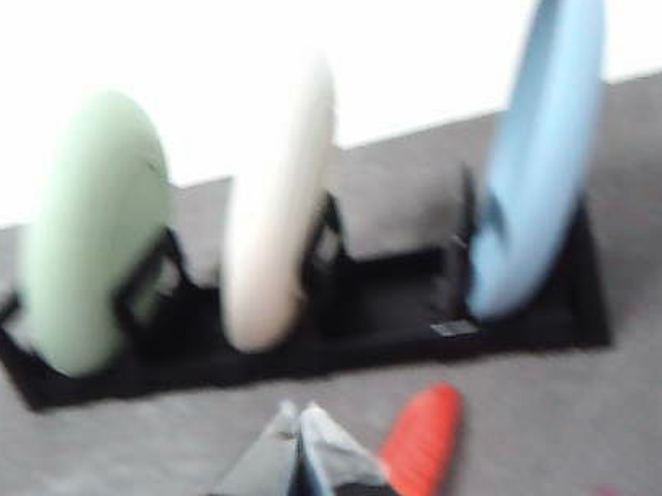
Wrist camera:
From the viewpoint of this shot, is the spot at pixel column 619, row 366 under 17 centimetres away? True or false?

False.

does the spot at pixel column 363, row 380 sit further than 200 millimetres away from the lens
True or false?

True.

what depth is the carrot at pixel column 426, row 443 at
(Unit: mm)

348

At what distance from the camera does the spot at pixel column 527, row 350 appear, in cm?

42.1

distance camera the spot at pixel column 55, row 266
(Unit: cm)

43.6

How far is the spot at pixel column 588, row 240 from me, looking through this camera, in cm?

38.5

